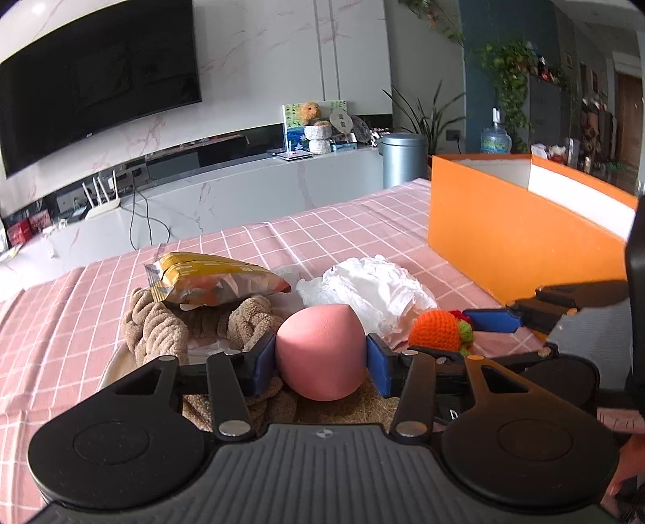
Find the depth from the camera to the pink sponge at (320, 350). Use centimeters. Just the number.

12

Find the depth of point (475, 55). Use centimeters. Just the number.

175

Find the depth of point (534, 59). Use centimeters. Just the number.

177

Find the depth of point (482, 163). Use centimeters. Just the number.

34

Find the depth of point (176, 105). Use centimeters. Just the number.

119

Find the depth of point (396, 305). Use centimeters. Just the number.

24

